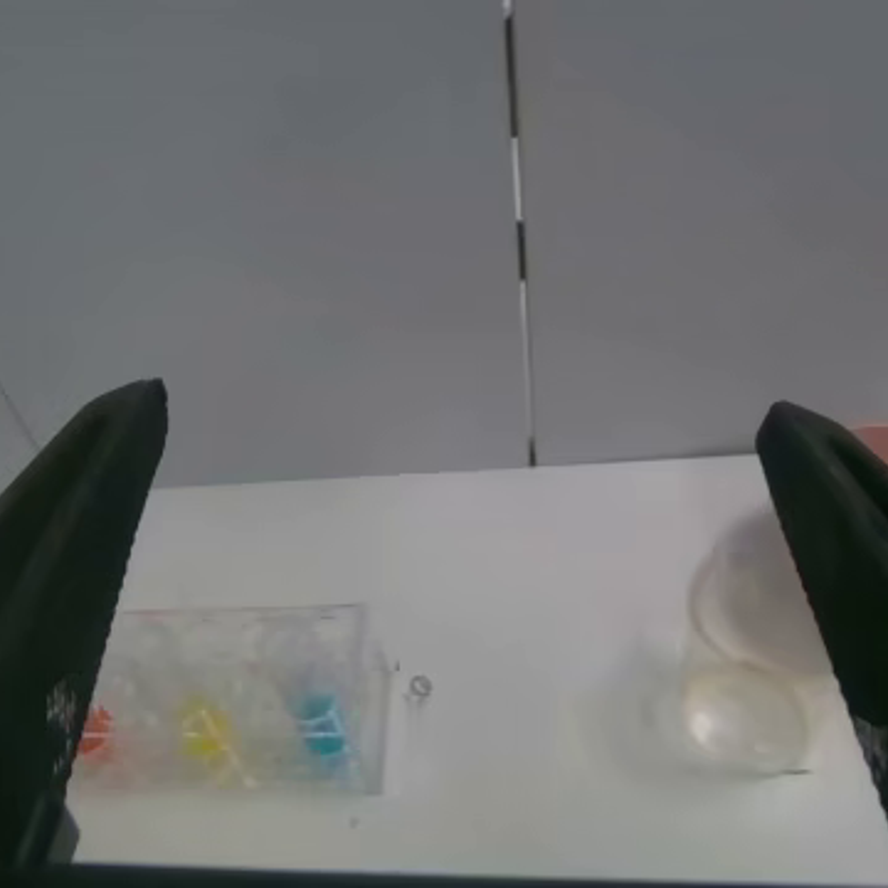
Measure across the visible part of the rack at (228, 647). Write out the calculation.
Real size ≈ 10.5 cm
Edges: (232, 787), (238, 609)
Apparent size = √((238 − 232)² + (787 − 609)²) = 178 px
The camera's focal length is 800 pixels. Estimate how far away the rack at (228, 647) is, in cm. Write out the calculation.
Depth = focal length × real size ÷ apparent size = 800 × 10.5 ÷ 178 = 47.2 cm
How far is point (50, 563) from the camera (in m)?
0.084
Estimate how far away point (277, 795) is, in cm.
46.8
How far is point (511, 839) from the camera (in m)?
0.432
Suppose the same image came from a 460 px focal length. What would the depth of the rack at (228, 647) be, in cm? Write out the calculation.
Depth = focal length × real size ÷ apparent size = 460 × 10.5 ÷ 178 = 27.1 cm
